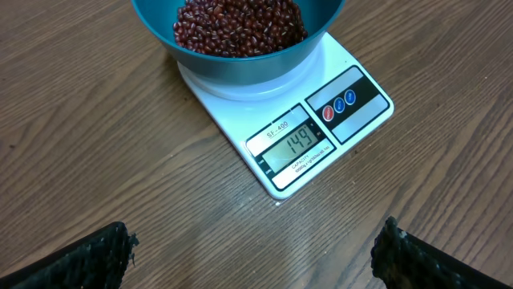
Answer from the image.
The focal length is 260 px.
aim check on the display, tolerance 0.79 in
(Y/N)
N.
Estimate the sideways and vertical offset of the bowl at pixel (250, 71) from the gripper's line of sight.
0.2 in left and 1.5 in up, roughly.
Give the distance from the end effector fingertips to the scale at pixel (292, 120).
Something like 6.4 in.
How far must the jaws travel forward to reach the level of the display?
5.8 in.
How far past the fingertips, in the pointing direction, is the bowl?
Close to 4.8 in.
